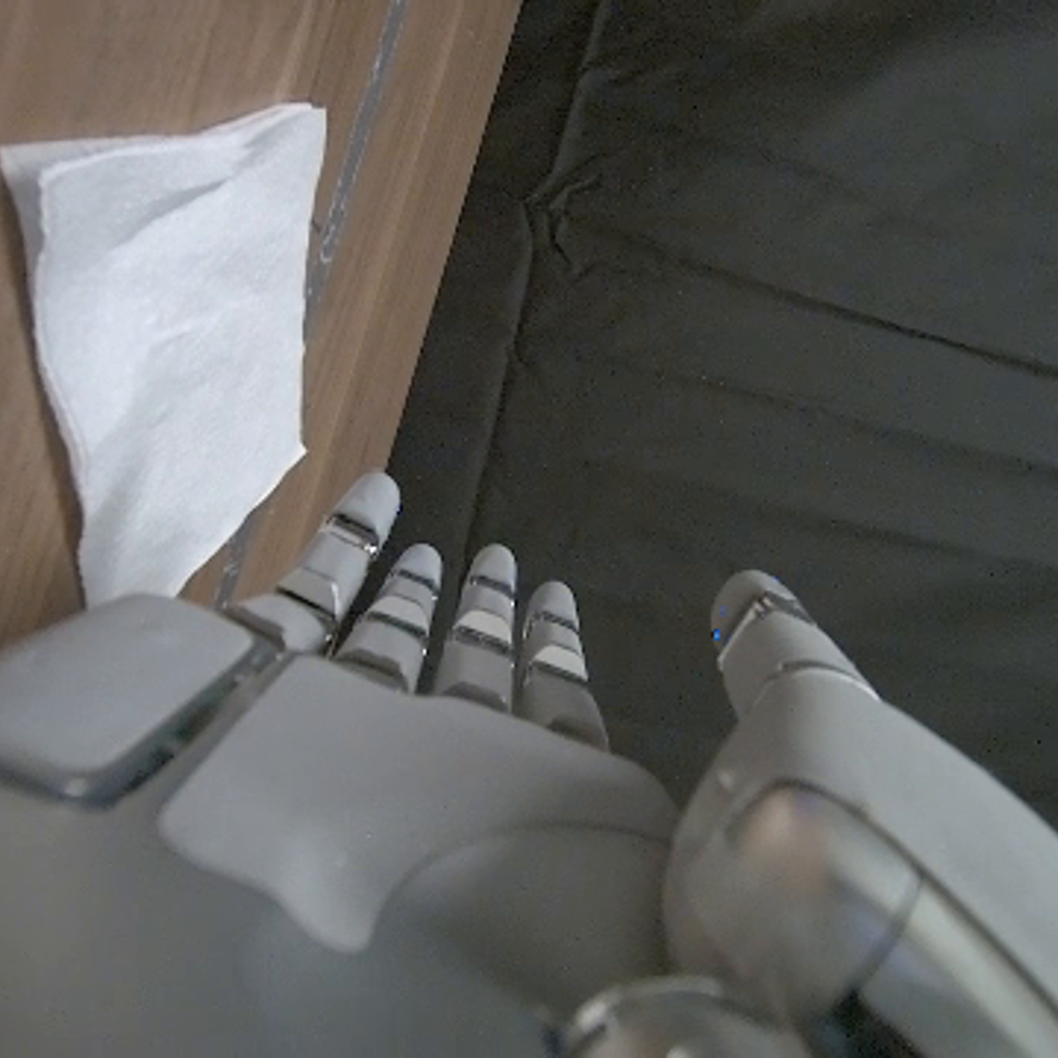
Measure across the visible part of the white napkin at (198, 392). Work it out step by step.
True size ≈ 14.5 cm
Edges: (161, 138), (221, 542)
Apparent size = √((221 - 161)² + (542 - 138)²) = 408 px
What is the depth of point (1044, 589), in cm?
61.1
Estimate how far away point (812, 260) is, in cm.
59.6
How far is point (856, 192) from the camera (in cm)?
59.9
